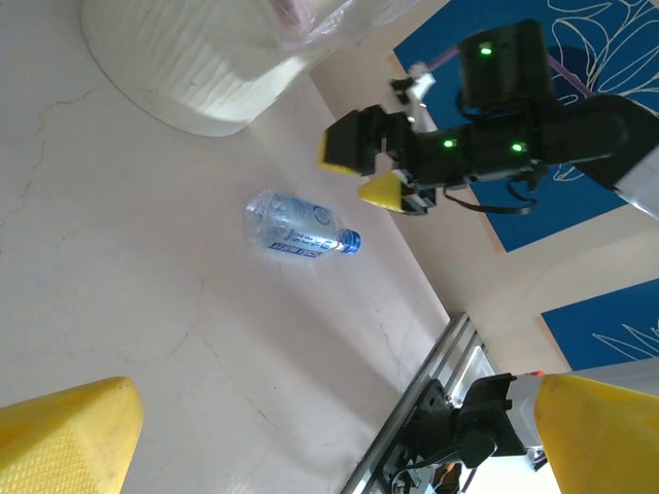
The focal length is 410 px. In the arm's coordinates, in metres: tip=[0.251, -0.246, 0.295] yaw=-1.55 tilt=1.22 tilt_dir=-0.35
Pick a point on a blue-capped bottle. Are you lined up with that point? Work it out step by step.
Blue-capped bottle: at (284, 223)
Spot straight below the gripper: (34, 487)
Gap right in the picture ≈ 0.135 m
Gap up in the picture ≈ 0.254 m
Picture right, in the arm's axes = (cos(yaw), sin(yaw)) = (cos(-1.55), sin(-1.55)) = (0.021, -1.000)
Picture up, in the arm's axes = (-sin(yaw), cos(yaw)) = (1.000, 0.021)
Move = gap right × picture right + gap up × picture up = 0.135 × (0.021, -1.000) + 0.254 × (1.000, 0.021) = (0.257, -0.130) m
New position = tip + move = (0.251, -0.246) + (0.257, -0.130) = (0.508, -0.376) m
Length of the move = √(0.257² + (-0.130)²) = 0.288 m
Lined up (within 0.02 m)? 0.288 ≥ 0.02, so no
